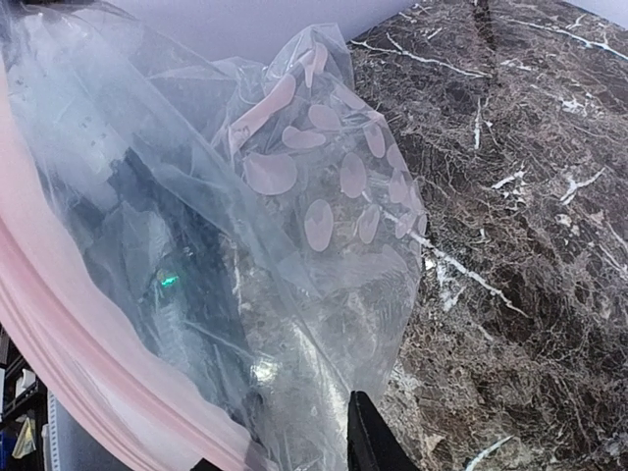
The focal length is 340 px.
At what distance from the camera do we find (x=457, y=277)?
272 millimetres

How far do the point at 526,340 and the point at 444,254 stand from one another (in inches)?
4.23

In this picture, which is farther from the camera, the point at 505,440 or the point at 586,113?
the point at 586,113

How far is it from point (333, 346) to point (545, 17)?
1.900ft

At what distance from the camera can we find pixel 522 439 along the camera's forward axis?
18.3cm

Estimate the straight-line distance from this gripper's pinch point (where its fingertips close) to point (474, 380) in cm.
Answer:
19.7

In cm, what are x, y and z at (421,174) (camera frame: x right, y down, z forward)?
(12.5, -6.6, 34.2)

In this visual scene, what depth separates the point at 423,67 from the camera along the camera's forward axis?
424mm

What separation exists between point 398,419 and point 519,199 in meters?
0.227

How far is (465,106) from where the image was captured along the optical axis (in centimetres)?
35.6

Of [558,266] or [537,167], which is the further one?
[537,167]

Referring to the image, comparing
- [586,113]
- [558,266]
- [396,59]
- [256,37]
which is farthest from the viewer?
[256,37]

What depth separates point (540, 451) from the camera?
0.171 meters

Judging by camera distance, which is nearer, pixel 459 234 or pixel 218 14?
pixel 459 234

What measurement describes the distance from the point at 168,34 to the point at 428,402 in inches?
24.31

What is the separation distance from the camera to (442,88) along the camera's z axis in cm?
38.6

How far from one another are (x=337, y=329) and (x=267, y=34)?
538 mm

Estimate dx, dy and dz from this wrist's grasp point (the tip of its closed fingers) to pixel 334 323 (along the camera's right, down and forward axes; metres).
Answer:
(0.019, 0.006, 0.124)

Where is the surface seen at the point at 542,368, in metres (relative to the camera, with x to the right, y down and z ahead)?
(0.184, 0.103, 0.202)

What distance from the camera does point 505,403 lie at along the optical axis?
203 mm

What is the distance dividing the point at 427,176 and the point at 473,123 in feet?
0.303

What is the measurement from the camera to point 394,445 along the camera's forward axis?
63 millimetres

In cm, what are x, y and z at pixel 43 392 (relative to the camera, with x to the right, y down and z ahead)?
(-51.9, 31.2, 47.7)

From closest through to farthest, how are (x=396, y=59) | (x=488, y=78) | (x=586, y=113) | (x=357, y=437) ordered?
(x=357, y=437), (x=586, y=113), (x=488, y=78), (x=396, y=59)

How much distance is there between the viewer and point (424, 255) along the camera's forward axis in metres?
0.297

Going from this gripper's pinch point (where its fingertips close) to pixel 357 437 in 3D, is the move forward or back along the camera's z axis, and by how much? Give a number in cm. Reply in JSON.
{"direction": "back", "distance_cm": 2.0}

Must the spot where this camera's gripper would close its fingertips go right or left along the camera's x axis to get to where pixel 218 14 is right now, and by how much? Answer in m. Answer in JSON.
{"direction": "left", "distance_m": 0.149}
